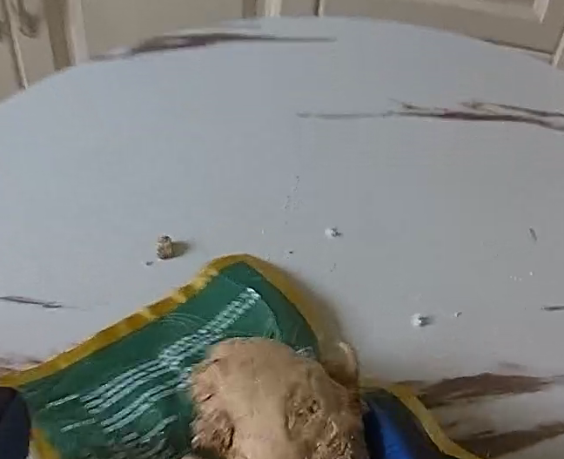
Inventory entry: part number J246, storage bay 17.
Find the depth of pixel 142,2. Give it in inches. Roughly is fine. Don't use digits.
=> Twenty-two inches
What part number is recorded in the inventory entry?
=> Part number J246.
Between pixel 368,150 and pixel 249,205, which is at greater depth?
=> Pixel 368,150
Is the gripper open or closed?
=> This cannot be determined, as the gripper's jaws are not clearly visible in the image.
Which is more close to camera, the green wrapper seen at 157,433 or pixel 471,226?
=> The green wrapper seen at 157,433
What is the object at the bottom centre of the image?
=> It is a lumpy, tan object with a rough, uneven surface.
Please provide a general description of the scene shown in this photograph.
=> The photograph shows a pale, worn tabletop with dark streaks where the surface finish appears to be missing. A green wrapper with yellow edges and white markings lies near the bottom, partly covered by a lumpy tan object, and a few small crumbs are scattered about. Cream-coloured panelled furniture is visible in the background.
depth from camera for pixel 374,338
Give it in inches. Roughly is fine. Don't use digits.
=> Six inches
